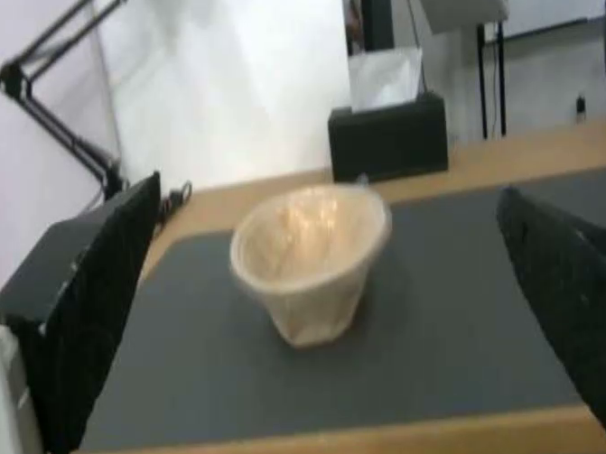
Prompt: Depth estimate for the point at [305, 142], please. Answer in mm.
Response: 926 millimetres

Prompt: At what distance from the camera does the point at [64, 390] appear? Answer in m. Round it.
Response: 0.08 metres

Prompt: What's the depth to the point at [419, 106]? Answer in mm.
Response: 734 millimetres

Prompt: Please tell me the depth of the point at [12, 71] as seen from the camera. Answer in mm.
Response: 747 millimetres

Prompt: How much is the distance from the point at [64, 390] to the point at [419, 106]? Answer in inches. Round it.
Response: 28 inches

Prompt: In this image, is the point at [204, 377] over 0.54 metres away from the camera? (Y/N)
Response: N

